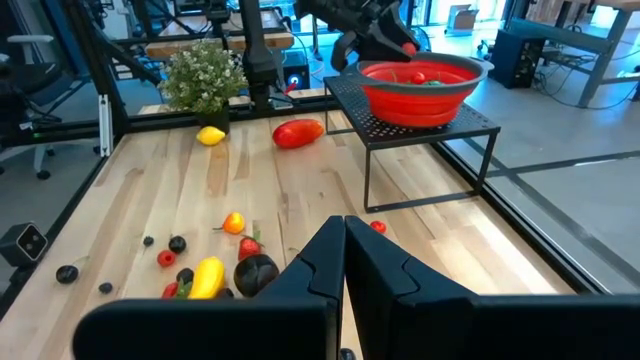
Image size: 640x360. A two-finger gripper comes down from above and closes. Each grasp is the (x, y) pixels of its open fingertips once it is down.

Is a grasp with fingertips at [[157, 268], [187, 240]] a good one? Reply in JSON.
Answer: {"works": true}

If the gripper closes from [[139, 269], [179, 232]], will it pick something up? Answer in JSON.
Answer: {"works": false, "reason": "slips"}

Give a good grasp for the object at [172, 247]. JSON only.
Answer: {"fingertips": [[151, 273], [189, 235]]}

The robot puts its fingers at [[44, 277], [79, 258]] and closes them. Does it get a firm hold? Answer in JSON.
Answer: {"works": false, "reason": "misses"}

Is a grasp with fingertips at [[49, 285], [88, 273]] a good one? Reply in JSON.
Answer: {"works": true}

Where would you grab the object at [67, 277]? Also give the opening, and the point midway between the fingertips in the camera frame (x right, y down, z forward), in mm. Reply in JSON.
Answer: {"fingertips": [[50, 288], [86, 267]], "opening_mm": 45, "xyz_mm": [-347, 136, 451]}

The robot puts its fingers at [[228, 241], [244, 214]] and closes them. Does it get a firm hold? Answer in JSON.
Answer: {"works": true}

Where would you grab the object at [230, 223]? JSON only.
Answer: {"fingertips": [[216, 222], [254, 230]]}

